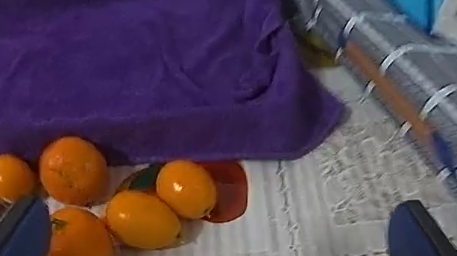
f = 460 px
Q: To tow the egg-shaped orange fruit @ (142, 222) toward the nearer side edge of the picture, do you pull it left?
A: yes
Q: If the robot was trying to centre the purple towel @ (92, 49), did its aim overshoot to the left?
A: no
